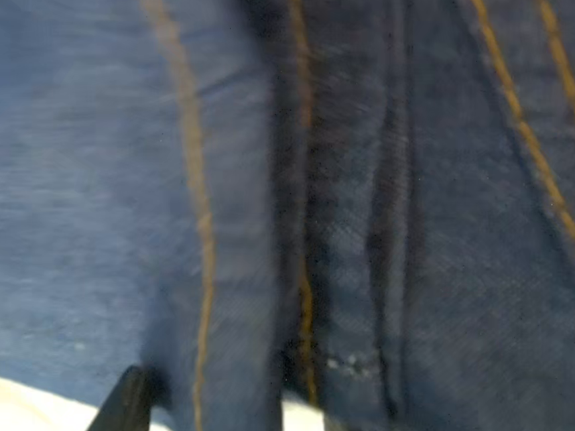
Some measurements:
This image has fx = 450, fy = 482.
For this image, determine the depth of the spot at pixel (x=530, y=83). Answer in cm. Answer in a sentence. The photo places the spot at pixel (x=530, y=83) at a depth of 6.3 centimeters.
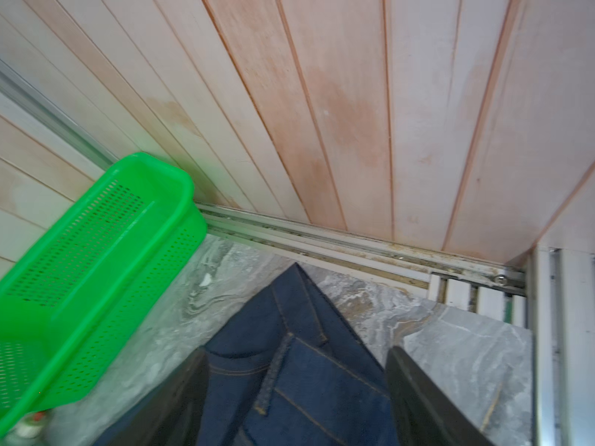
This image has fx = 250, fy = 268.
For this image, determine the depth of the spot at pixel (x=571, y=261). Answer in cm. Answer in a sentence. The photo places the spot at pixel (x=571, y=261) at a depth of 23.7 centimeters.
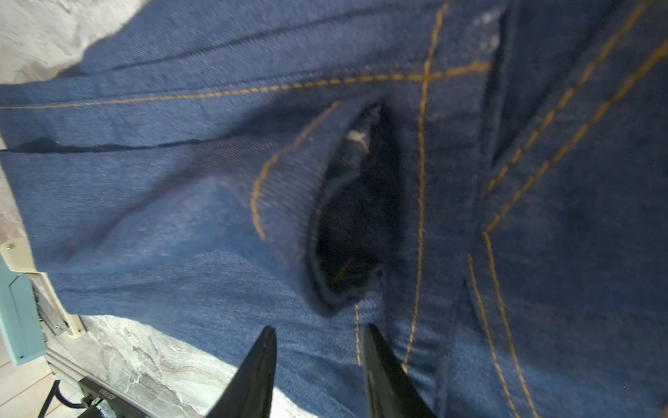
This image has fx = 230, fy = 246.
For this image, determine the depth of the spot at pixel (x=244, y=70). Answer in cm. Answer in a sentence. The photo places the spot at pixel (x=244, y=70) at a depth of 9.1 centimeters.
